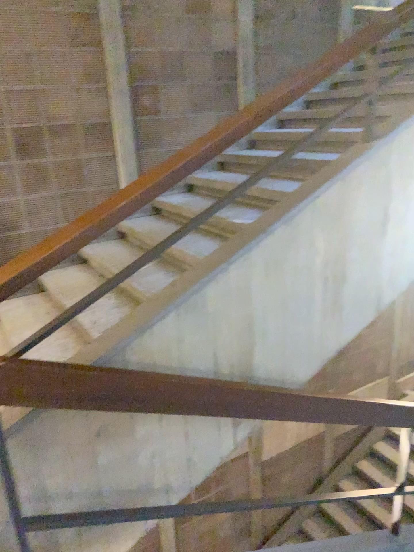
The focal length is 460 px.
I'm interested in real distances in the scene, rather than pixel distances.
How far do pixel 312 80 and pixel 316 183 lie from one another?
42cm

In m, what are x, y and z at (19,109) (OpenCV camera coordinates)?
(-1.33, -1.14, 3.26)

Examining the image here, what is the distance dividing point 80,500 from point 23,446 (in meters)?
0.32

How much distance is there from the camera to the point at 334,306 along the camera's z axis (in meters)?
2.04

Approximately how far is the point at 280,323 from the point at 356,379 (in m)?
0.59

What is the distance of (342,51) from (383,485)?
206 centimetres

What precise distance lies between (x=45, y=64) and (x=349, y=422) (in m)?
3.05

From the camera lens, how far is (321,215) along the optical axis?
182 cm

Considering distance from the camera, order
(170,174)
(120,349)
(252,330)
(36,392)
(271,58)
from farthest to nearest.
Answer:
1. (271,58)
2. (252,330)
3. (120,349)
4. (170,174)
5. (36,392)

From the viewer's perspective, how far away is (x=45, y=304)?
3188 millimetres

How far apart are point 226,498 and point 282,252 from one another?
987mm

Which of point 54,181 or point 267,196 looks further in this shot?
point 54,181

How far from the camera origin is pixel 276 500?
6.07ft

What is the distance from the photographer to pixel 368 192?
74.4 inches

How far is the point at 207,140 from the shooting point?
4.72 ft

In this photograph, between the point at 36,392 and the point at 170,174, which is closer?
the point at 36,392

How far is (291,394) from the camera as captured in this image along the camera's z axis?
178 centimetres

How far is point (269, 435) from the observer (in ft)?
6.68

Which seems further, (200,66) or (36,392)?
(200,66)

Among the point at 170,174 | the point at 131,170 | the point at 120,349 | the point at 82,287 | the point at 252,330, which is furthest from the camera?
the point at 131,170

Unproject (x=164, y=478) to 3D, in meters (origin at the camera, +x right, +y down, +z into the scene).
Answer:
(-0.16, 0.80, 1.76)

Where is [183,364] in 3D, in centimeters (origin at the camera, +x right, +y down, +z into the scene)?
(-8, 35, 169)

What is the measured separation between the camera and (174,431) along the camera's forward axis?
1.74m
